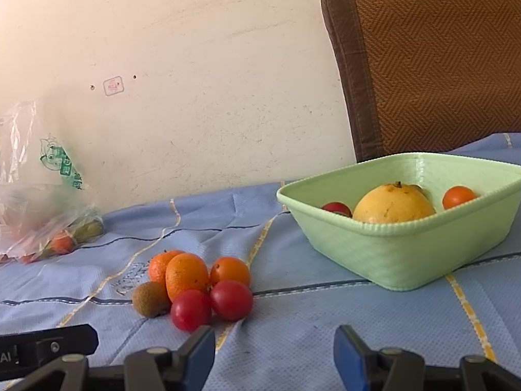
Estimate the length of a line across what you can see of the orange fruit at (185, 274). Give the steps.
True size ≈ 3.2 cm
Edge pixels: (164, 280), (207, 269)
Size in the image = √((207 − 164)² + (280 − 269)²) = 44 px
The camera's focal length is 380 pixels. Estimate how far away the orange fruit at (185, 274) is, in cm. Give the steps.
Depth = focal length × true size / size in the image = 380 × 3.2 / 44 = 27.6 cm
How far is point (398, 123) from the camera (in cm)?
44.2
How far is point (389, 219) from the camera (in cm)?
23.6
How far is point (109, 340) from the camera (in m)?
0.263
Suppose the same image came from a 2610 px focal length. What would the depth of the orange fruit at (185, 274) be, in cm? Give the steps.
Depth = focal length × true size / size in the image = 2610 × 3.2 / 44 = 189.8 cm
